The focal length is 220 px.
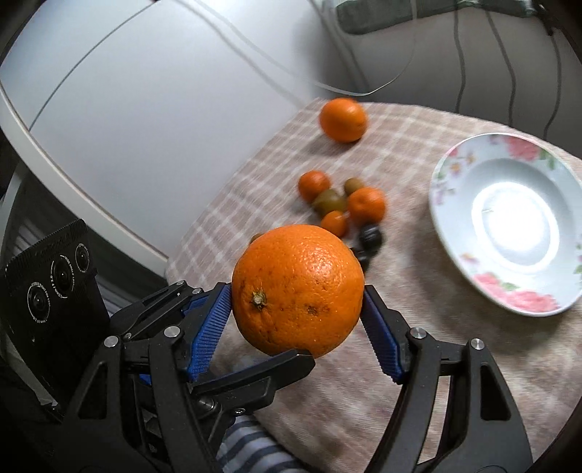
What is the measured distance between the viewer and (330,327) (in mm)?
88

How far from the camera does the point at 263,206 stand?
0.301 meters

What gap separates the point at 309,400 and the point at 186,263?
26.9cm

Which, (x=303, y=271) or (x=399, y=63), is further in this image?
(x=399, y=63)

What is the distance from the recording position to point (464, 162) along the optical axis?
15.8cm

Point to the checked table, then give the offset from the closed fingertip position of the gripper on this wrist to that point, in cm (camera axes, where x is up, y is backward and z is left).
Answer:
(363,381), offset (-7.3, 0.1, -5.0)

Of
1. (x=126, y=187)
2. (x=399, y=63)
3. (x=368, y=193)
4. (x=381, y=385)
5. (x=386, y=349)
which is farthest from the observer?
(x=399, y=63)

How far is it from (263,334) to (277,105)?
1.461ft

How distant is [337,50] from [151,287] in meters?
0.703

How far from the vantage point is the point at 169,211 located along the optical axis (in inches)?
14.71

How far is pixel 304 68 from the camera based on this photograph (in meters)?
0.405

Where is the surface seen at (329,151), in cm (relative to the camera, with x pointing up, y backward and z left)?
(11.4, -30.9, -5.3)

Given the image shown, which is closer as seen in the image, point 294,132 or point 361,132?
point 361,132

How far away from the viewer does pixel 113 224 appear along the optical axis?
12.17 inches

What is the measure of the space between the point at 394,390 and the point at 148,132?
454 mm

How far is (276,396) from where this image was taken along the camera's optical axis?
0.147 m

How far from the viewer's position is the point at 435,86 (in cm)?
32.1

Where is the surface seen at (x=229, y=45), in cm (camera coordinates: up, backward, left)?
(34.2, -29.9, 11.8)

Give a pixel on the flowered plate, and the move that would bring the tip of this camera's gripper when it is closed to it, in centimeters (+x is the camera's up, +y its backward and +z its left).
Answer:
(451,170), offset (9.0, -3.1, -14.2)
